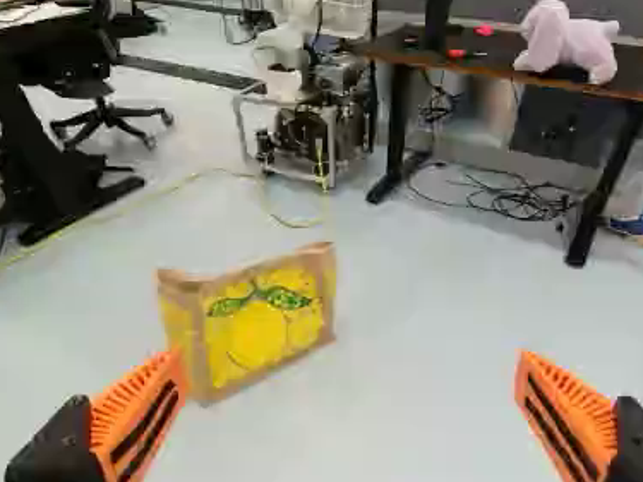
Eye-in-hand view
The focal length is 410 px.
> Would the bag seen at x=247, y=325 make it through a 3 feet-wide passage? Write 1 for yes and 0 for no.
1
> Guess how far the plush toy seen at x=568, y=42 is from the lens.
about 4.0 feet
> What's the camera's distance to the worktop seen at x=474, y=62?
about 4.5 feet
